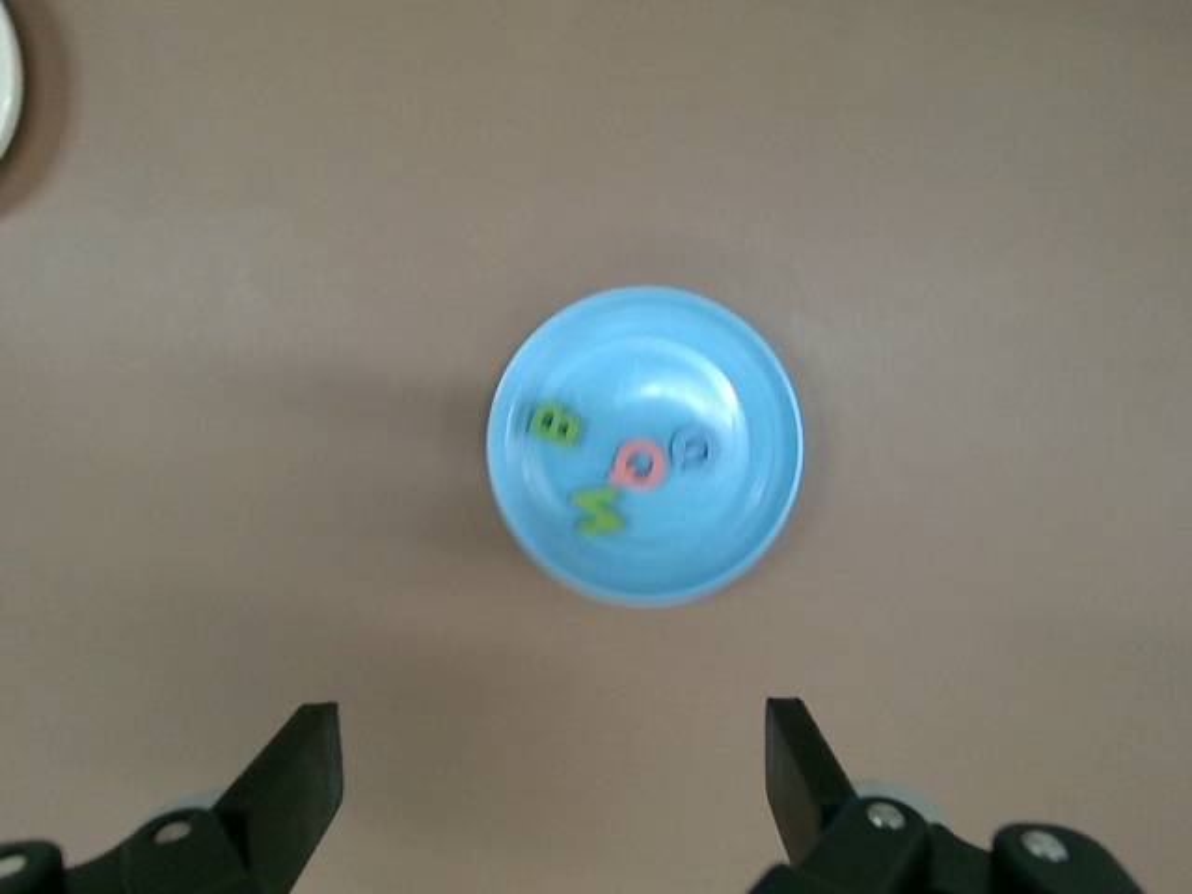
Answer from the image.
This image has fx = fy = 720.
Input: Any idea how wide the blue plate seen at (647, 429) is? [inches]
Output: 8 in.
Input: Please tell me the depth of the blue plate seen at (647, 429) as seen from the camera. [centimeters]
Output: 47 cm.
